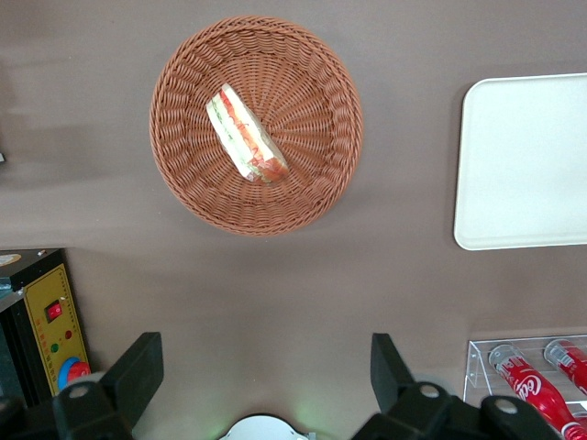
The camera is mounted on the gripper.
range to the reddish-brown wicker basket at pixel (312, 187): 54.1 cm
the surface at (301, 285) observed depth: 61.5 cm
camera-nearest of the flat cream tray at pixel (527, 160) and the sandwich at pixel (246, 137): The sandwich
dist the reddish-brown wicker basket at pixel (312, 187) to the surface at (218, 161): 14.8 cm
the sandwich at pixel (246, 137) to the flat cream tray at pixel (527, 160) straight line: 43.8 cm
